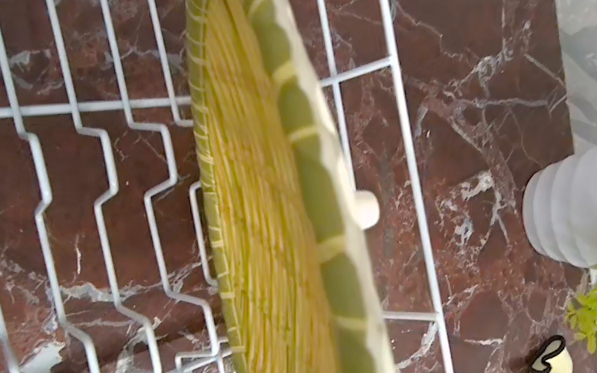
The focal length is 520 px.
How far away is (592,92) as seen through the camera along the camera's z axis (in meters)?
0.635

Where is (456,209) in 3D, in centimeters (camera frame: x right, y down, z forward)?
(15.2, 2.1, 47.3)

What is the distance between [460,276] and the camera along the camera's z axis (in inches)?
18.51

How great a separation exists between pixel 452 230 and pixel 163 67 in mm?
278

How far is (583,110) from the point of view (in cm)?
64.9

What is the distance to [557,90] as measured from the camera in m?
0.575

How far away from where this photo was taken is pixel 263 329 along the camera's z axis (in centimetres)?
18.3

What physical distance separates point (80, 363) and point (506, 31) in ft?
1.570

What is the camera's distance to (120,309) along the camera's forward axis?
0.321m

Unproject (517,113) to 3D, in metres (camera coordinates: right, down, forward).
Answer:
(0.240, -0.075, 0.533)

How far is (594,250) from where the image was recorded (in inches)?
17.13

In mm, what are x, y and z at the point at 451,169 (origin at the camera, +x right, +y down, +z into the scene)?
(148, -15, 474)

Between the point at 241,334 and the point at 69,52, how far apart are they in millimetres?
196

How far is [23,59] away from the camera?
315mm

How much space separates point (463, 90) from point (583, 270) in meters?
0.275

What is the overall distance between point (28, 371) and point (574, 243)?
437mm

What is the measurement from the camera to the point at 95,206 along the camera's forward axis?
0.323m
